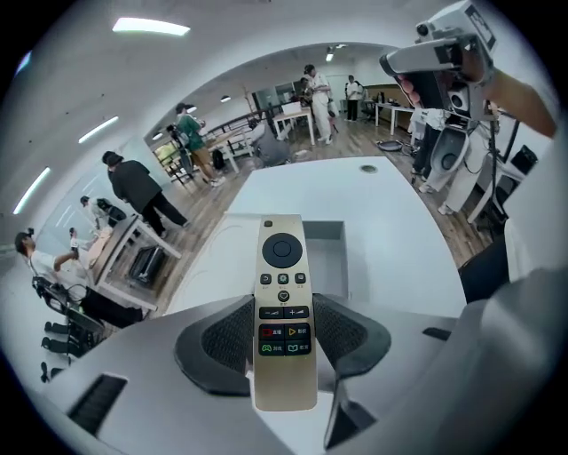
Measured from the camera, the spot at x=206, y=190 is 8.4 feet away.
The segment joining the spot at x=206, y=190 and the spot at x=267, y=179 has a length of 8.8 feet.
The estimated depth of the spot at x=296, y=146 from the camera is 9.6 feet.
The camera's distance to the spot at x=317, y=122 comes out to 8.3 feet.
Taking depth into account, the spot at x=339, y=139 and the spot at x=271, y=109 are 6.1 feet apart.
